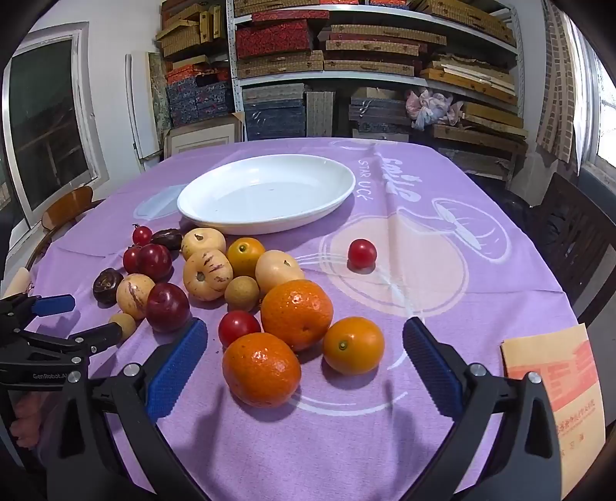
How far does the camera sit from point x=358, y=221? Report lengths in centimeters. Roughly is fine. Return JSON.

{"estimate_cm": 29}

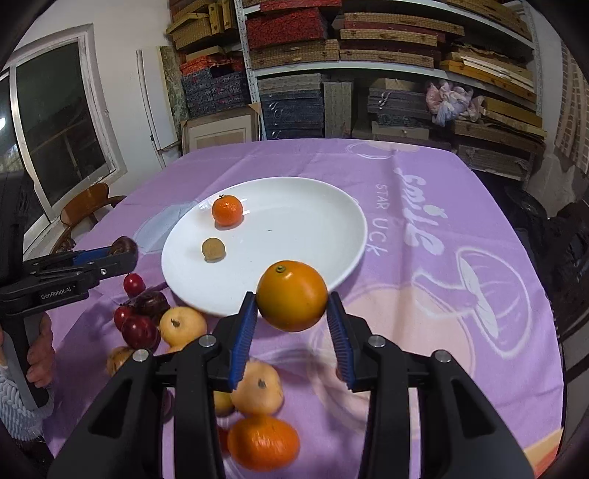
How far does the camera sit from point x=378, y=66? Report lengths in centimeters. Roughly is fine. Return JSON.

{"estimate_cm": 88}

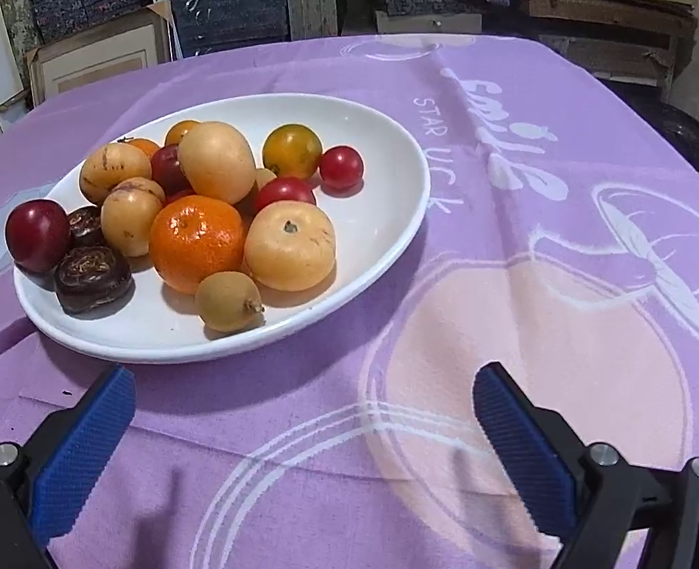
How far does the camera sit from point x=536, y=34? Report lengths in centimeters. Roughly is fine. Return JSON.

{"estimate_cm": 104}

